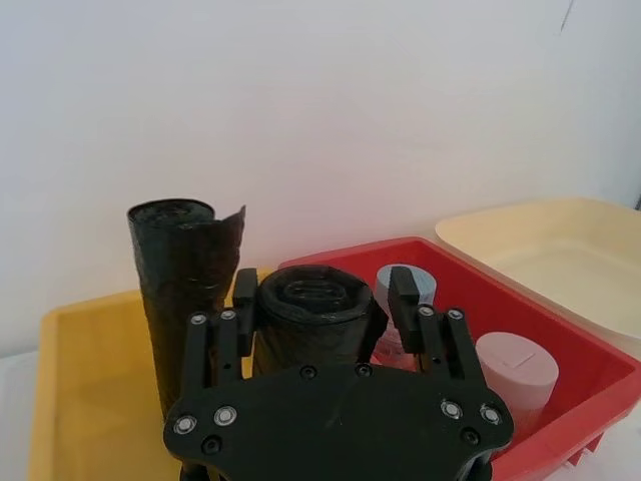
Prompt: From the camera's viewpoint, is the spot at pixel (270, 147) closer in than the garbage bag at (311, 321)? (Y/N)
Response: N

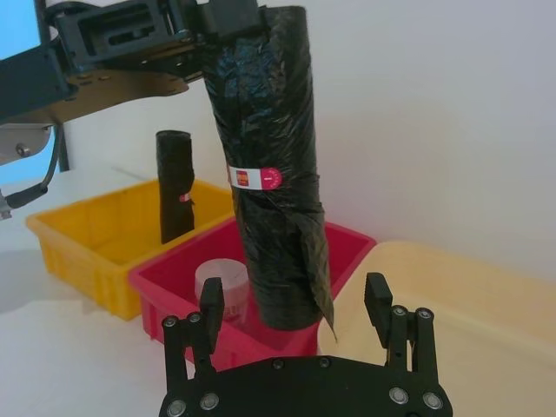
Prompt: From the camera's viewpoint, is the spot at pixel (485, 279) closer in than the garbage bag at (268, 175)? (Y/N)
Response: N

